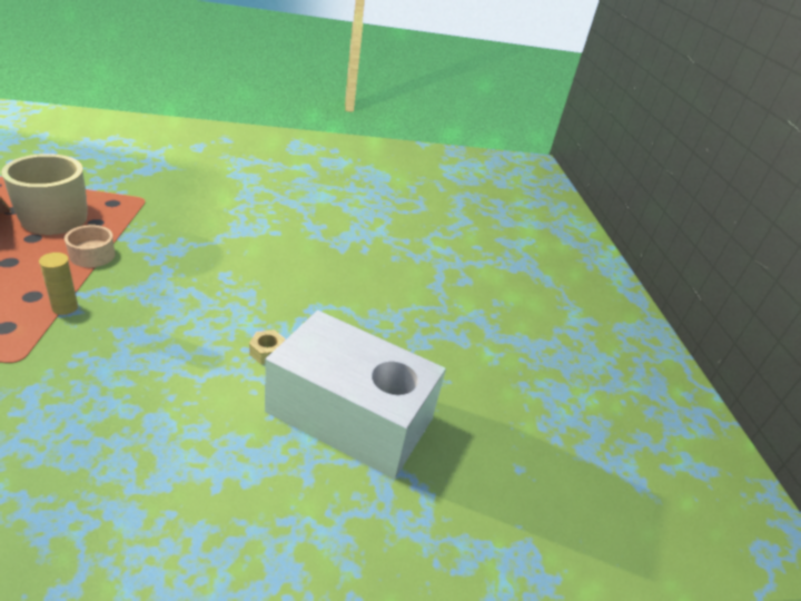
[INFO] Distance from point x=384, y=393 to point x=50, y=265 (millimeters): 286
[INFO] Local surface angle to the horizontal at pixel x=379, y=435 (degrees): 90
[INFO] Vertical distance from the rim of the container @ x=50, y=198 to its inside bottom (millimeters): 48
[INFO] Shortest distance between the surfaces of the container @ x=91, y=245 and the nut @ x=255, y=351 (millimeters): 176
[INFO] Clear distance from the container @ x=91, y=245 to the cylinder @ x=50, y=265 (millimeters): 48
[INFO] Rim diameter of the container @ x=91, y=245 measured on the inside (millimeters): 35
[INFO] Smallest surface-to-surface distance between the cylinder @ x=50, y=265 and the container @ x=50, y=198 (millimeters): 103
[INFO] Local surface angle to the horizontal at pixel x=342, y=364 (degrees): 0
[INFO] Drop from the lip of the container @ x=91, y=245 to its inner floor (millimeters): 16
